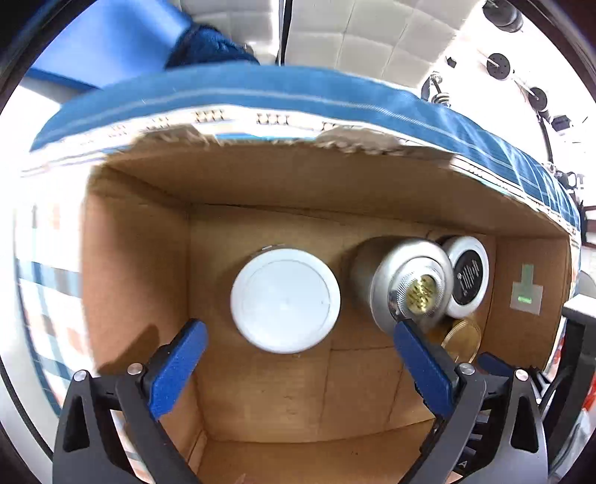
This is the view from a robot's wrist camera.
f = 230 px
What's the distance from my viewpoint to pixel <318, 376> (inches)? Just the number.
7.2
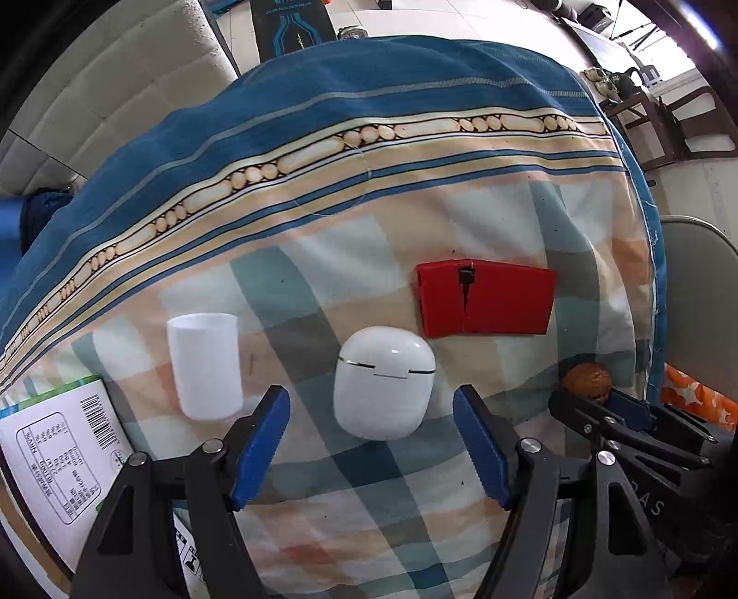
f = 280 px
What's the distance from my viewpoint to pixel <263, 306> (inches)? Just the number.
4.8
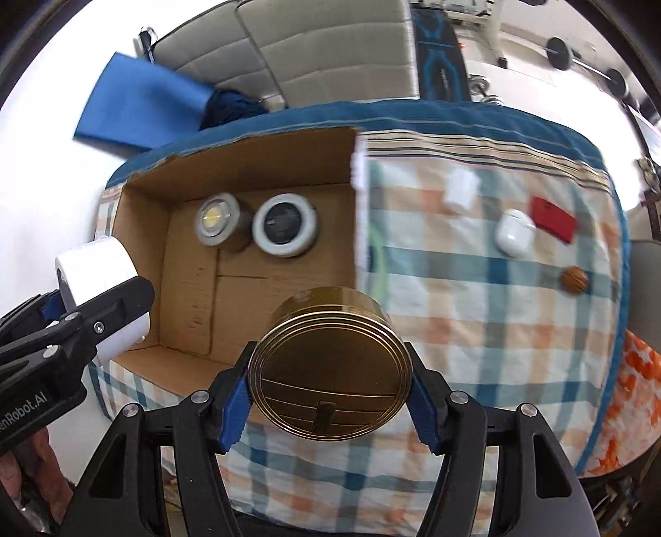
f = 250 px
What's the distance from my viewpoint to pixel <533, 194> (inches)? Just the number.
8.3
